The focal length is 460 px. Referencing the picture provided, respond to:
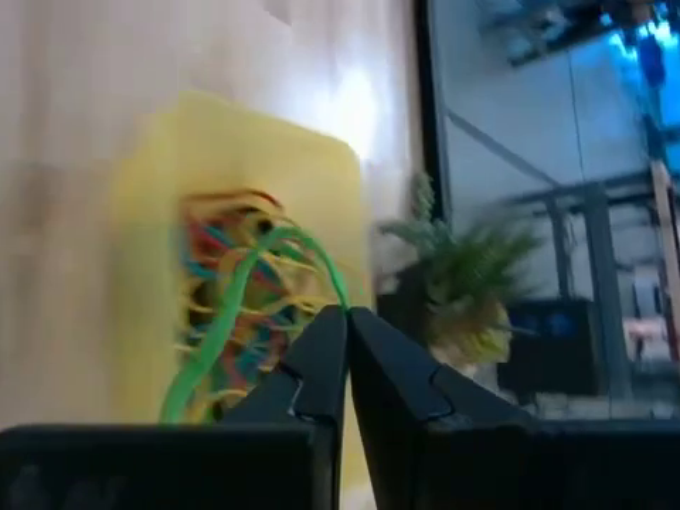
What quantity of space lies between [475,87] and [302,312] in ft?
9.796

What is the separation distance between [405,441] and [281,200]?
0.236 m

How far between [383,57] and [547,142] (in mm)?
3895

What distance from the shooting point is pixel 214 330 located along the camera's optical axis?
0.743ft

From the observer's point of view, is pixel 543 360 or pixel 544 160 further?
pixel 544 160

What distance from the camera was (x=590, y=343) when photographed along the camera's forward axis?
7.731 feet

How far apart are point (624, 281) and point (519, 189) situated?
2.938ft

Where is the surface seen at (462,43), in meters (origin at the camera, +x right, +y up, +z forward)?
(0.742, 1.289, 2.835)

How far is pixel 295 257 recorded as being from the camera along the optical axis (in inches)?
10.46

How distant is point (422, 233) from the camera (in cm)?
39.0

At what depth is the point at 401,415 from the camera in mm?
71

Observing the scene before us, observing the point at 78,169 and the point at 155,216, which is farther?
the point at 78,169

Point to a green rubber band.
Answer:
[240, 289]

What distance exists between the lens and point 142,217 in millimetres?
191

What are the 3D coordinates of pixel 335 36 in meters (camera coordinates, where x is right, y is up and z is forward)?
(-0.004, 0.181, 0.380)

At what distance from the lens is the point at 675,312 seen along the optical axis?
246.6 cm

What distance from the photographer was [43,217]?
195 millimetres

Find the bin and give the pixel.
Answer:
(167,156)

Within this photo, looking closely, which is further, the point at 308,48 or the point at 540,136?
the point at 540,136
